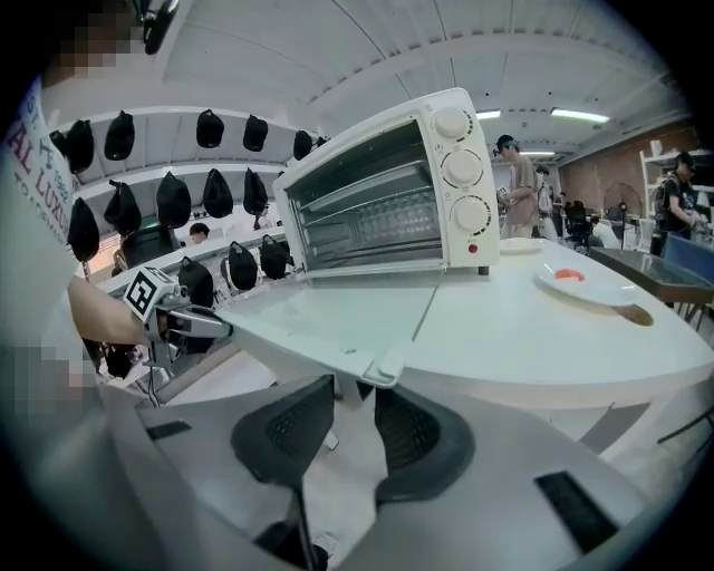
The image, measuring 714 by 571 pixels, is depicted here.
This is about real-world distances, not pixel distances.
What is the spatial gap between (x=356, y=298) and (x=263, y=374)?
1.181 metres

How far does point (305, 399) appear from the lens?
2.84 inches

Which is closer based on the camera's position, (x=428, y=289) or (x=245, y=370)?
(x=428, y=289)

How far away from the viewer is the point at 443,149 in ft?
0.541

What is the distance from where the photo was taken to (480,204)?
0.169 m

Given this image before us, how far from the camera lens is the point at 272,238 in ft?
3.221

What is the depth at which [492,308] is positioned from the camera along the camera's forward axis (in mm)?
129

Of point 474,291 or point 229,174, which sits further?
point 229,174

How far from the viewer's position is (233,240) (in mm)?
758

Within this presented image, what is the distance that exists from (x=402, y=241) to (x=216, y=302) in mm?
935

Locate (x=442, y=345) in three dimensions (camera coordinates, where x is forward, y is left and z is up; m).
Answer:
(0.111, -0.062, -0.039)

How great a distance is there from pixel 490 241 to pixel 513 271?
7.9 cm

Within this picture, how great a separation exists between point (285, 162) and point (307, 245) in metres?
1.873

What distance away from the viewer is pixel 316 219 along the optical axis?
1.381 ft

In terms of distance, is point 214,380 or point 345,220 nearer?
point 345,220

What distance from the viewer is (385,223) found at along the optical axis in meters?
0.492

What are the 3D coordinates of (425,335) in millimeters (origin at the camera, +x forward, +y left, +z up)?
(123, -53, -34)

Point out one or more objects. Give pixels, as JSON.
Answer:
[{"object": "white plate", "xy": [586, 284]}]
